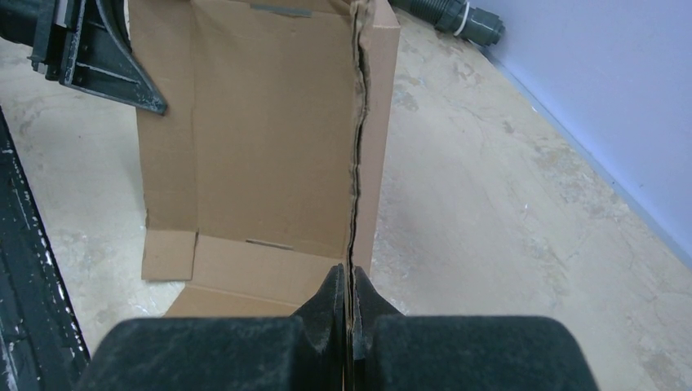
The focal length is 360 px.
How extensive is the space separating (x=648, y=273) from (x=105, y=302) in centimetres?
70.0

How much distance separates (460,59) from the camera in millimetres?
618

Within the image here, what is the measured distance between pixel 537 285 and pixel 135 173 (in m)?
0.552

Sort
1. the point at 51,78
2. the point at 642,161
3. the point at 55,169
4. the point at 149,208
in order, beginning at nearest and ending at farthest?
1. the point at 51,78
2. the point at 149,208
3. the point at 55,169
4. the point at 642,161

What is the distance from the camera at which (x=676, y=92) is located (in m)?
0.450

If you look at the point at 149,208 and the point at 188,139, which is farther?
the point at 149,208

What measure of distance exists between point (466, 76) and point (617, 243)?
34.5 centimetres

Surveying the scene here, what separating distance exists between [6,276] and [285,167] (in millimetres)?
342

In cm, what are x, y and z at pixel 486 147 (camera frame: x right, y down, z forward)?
(20.8, -8.0, 54.6)

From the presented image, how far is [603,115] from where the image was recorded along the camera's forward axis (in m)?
0.539

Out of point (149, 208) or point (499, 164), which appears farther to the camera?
point (499, 164)

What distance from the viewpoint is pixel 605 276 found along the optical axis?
1.573 feet

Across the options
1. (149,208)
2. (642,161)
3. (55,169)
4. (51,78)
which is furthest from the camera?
(642,161)

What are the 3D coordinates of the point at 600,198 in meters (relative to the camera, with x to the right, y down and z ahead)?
(0.376, -0.002, 0.531)

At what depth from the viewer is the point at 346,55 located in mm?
327

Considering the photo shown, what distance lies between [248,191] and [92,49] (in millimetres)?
196

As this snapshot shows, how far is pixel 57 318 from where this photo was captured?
0.386 m

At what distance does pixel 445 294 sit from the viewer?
446 mm

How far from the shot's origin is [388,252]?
0.457m

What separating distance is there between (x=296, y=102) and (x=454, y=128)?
29.8cm

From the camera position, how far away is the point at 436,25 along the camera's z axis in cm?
62.3

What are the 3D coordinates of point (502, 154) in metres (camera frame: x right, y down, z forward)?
(0.231, -0.069, 0.544)

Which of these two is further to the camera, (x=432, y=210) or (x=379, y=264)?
(x=432, y=210)
